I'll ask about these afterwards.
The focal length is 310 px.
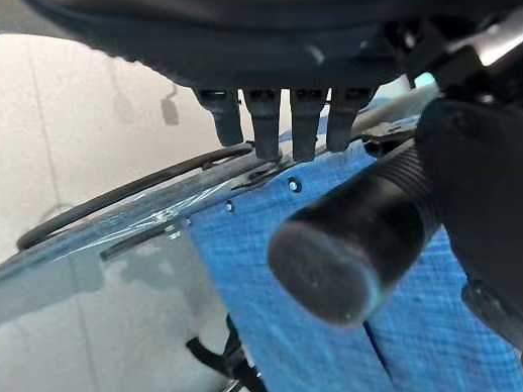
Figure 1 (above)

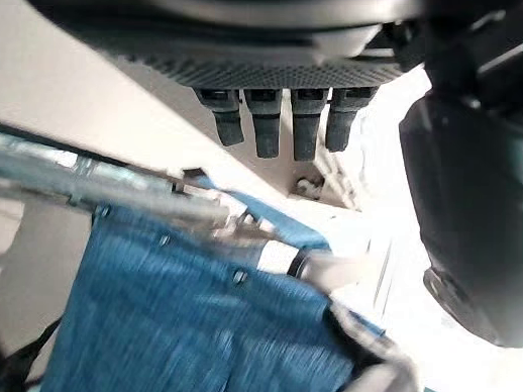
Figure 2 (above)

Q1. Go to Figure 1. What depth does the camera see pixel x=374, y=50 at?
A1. 6 centimetres

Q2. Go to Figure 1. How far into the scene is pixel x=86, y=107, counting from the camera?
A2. 64 centimetres

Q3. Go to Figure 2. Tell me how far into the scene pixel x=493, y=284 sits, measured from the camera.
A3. 7 centimetres

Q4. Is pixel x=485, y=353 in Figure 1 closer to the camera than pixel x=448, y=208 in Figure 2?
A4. no

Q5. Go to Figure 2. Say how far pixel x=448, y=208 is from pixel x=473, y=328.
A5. 4 centimetres

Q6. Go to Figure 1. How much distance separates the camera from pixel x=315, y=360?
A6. 37 centimetres

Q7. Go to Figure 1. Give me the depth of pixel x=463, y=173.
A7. 6 centimetres

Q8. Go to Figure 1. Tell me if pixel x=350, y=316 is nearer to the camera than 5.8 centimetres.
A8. no

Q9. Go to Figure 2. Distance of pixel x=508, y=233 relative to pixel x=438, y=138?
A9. 2 centimetres

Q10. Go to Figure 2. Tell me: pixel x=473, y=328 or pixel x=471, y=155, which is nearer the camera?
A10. pixel x=471, y=155

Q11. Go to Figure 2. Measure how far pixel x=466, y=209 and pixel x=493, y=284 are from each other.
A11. 2 centimetres

